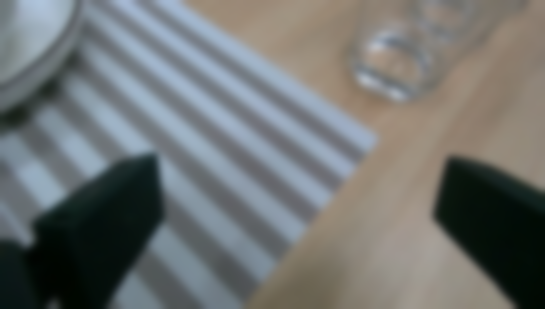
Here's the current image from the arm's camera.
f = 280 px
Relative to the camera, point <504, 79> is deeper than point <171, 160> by 4.9 cm.
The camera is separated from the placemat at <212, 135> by 16.0 cm.
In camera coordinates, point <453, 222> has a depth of 8.0 cm.
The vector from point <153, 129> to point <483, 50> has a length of 24.7 cm.
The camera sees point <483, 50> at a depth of 21.4 cm.
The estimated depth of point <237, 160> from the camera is 15.3 cm.
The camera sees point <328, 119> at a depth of 17.1 cm.
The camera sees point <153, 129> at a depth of 15.9 cm.
